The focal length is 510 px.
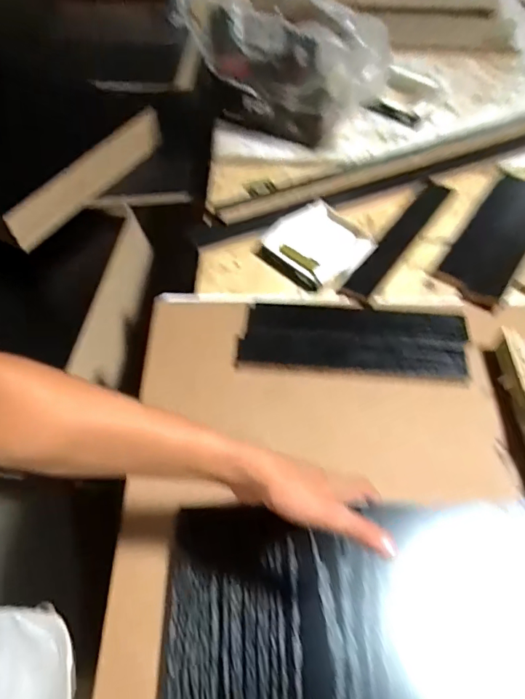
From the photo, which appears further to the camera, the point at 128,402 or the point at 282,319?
the point at 282,319

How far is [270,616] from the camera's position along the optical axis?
0.488 meters

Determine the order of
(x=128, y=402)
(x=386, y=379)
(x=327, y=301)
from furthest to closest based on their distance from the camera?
(x=327, y=301) → (x=386, y=379) → (x=128, y=402)

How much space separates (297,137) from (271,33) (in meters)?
0.217

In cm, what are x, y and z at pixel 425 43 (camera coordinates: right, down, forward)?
(37.3, -70.0, 115.8)

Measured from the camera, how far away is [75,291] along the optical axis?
1006 millimetres

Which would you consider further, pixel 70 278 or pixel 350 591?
pixel 70 278

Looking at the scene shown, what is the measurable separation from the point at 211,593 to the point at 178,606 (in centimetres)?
3.4

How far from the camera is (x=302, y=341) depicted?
0.665m

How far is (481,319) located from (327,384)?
0.251m

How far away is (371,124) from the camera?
3.178 ft

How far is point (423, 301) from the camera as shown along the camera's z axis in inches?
28.86

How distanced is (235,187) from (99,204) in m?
0.297

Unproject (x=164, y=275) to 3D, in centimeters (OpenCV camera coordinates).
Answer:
(-21.4, -16.2, 111.1)

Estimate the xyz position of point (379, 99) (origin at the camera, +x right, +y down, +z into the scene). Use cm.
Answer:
(21.2, -45.4, 92.1)

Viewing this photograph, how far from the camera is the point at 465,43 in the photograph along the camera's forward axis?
116.8 cm

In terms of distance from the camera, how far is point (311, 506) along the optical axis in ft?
1.348

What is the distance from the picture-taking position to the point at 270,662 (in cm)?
46.5

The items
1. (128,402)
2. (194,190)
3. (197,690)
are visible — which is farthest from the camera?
(194,190)

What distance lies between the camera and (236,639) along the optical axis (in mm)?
476

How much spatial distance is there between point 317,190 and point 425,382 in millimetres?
389

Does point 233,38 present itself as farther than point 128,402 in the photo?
Yes

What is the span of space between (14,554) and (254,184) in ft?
3.579
